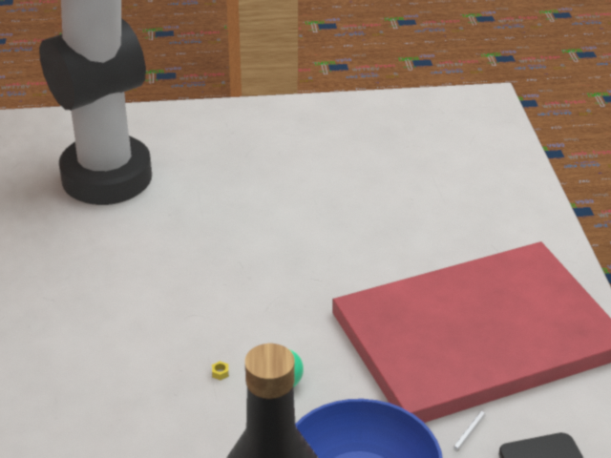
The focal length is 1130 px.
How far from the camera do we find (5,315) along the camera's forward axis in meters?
1.155

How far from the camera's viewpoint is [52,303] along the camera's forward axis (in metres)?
1.169

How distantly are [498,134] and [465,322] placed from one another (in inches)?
14.84

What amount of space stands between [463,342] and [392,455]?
0.152m

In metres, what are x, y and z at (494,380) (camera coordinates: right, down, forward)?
(0.176, 0.142, 1.059)

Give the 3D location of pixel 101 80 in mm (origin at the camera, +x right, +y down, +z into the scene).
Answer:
(-216, -158, 1209)

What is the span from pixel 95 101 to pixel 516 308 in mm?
501

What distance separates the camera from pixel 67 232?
126.1 cm

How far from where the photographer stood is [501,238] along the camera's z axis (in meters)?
1.258

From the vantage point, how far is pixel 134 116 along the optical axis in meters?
1.445

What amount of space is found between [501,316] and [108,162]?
0.476m

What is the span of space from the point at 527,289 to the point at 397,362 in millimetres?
175

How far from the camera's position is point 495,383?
3.464 ft

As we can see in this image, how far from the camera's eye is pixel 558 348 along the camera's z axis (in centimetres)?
109.2

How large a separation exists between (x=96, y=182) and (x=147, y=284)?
155 mm

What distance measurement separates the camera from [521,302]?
1.143 m

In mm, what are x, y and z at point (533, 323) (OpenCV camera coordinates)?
(225, 94, 1119)

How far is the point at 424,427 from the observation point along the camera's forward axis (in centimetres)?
98.9
